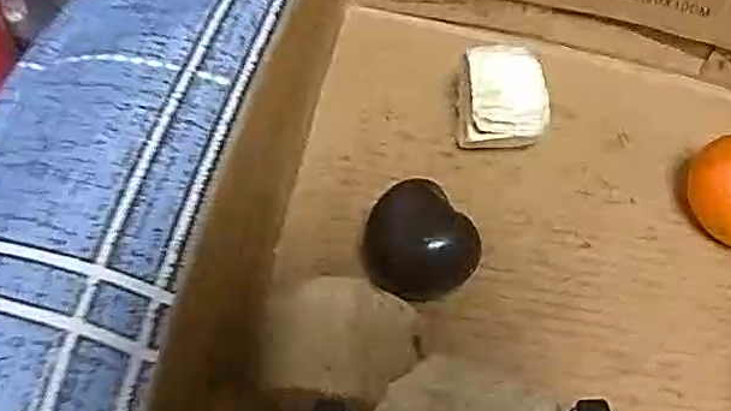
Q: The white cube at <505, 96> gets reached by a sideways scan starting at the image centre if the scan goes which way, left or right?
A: right
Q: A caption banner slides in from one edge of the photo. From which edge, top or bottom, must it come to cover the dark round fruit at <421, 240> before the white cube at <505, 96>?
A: bottom
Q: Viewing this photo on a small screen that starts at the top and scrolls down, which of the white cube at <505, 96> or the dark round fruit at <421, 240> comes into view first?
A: the white cube
